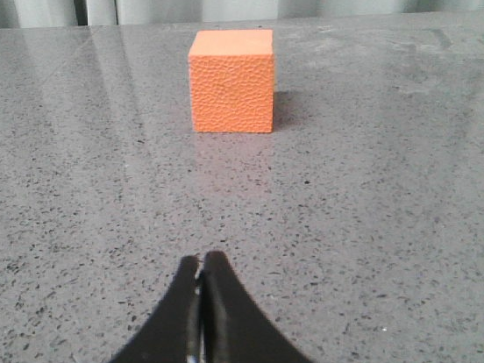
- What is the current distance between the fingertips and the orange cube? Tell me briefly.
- Something like 8.2 inches.
